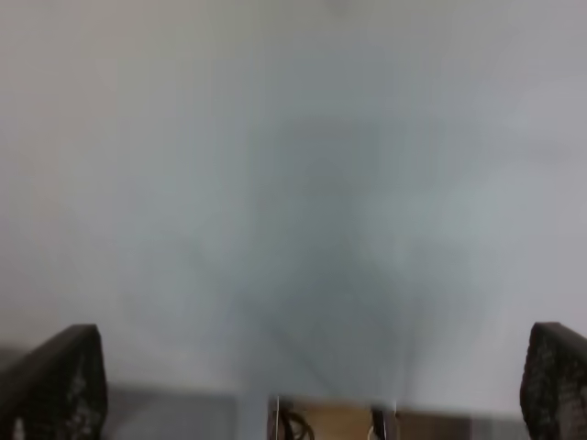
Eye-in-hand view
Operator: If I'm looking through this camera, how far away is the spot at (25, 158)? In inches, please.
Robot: 9.9 in.
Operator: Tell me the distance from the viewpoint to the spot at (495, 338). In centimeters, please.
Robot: 28.7 cm.
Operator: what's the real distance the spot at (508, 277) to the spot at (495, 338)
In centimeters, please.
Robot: 3.8 cm.
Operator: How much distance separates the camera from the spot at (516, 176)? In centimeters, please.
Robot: 23.9 cm.
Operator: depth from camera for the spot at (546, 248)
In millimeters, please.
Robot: 256 mm.
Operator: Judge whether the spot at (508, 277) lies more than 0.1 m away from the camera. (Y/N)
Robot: Y.
